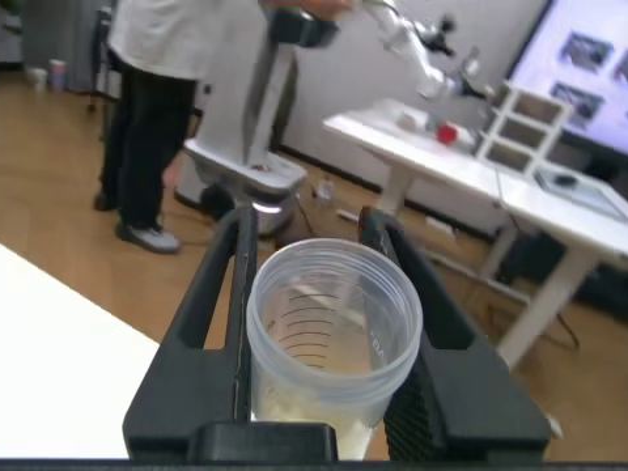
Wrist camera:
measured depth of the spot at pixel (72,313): 387mm
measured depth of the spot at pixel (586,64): 2274mm
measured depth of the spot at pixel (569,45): 2266mm
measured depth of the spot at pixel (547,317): 1437mm
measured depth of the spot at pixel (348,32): 2916mm
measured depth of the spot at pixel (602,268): 2715mm
